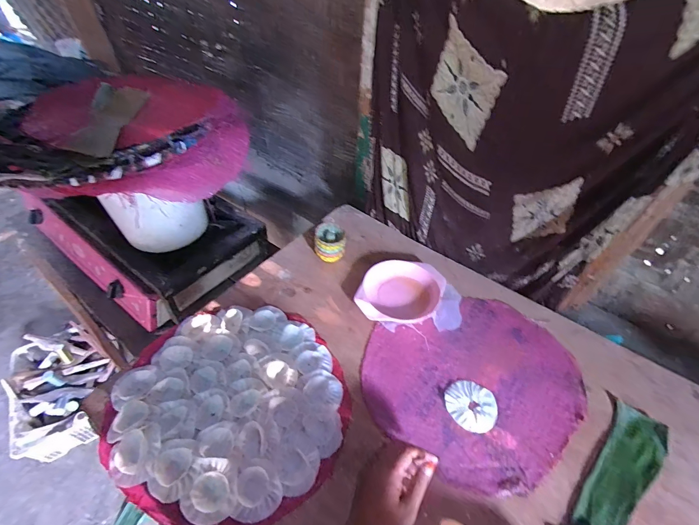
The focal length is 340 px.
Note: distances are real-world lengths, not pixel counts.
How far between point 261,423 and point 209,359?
14.3 centimetres

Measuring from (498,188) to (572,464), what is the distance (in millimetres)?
450

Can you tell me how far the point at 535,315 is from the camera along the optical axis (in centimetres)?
67.7

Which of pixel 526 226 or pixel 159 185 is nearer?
pixel 159 185

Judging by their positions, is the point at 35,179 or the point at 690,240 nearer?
the point at 35,179

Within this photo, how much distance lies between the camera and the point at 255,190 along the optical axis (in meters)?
1.262

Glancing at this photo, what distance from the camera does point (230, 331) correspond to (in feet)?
1.933

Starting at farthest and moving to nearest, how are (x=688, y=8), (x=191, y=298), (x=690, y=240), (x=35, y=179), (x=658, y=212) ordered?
(x=191, y=298)
(x=690, y=240)
(x=658, y=212)
(x=35, y=179)
(x=688, y=8)

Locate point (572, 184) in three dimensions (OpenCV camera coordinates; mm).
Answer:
(360, -126, 554)

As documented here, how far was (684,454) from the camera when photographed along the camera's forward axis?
0.505m

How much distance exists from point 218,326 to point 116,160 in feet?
1.096

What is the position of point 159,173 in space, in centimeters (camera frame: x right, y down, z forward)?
(-31.8, -14.9, 57.6)

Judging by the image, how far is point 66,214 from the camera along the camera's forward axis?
0.920 metres

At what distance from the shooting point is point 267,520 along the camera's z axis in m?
0.438

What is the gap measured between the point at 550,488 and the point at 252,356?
0.470 metres

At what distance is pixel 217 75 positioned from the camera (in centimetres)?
118.7

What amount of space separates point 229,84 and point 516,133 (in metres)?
0.964

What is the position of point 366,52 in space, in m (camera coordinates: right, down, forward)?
(0.032, -0.412, 0.675)

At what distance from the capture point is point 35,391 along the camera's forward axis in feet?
4.230

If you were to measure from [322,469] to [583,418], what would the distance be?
413 mm

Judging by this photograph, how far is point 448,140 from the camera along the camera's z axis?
0.636 metres

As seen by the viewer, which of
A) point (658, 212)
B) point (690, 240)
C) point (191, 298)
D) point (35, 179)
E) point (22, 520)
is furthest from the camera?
point (22, 520)

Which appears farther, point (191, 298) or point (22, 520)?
point (22, 520)
